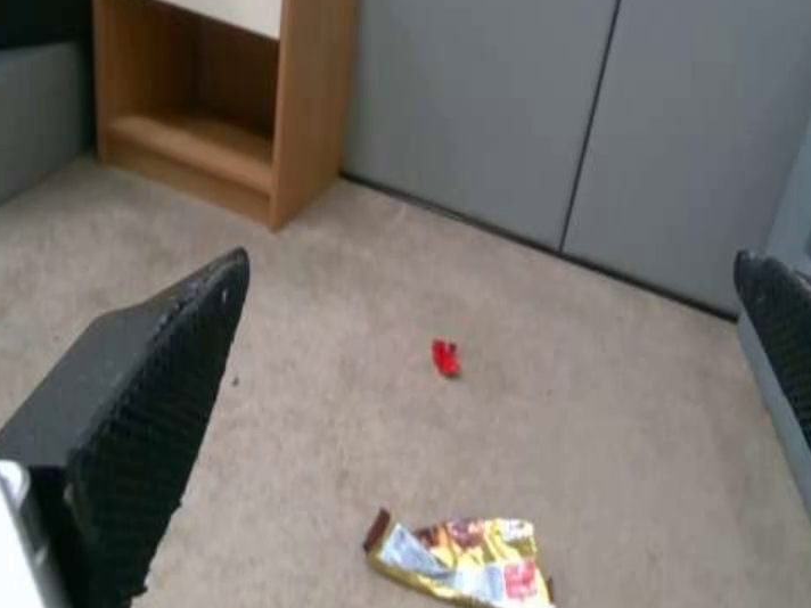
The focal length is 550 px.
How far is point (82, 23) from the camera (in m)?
1.054
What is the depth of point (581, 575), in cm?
65.7
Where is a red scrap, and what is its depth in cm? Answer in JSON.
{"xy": [445, 353], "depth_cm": 93.3}
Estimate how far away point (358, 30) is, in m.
1.328
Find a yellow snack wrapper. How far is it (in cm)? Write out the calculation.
Pixel: (476, 564)
Edge pixels: (367, 557), (541, 570)
Apparent size = √((541 − 367)² + (570 − 557)²) = 174 px
Actual size ≈ 19.0 cm
Distance = focal length × actual size ÷ apparent size = 550 × 19.0 ÷ 174 = 60.1 cm
